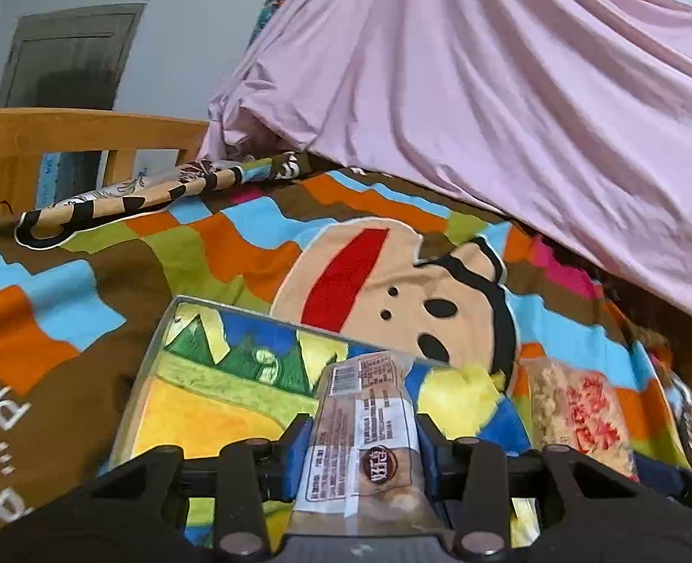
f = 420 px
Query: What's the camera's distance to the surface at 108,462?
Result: 20.2 centimeters
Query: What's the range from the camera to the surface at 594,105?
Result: 60.2 centimeters
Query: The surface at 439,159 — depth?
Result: 70.4 centimeters
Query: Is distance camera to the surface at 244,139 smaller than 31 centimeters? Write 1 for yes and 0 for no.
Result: 0
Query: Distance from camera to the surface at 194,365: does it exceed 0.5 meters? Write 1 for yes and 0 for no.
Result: 0
